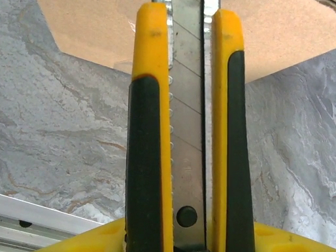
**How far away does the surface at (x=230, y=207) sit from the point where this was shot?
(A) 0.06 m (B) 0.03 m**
A

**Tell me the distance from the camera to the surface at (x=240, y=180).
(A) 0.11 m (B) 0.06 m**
B

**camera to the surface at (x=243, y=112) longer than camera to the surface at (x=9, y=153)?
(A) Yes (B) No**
B

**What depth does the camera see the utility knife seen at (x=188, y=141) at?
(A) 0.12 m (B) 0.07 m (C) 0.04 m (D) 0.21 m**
B

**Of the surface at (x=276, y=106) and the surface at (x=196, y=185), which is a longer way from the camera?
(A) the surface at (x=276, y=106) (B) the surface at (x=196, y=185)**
A

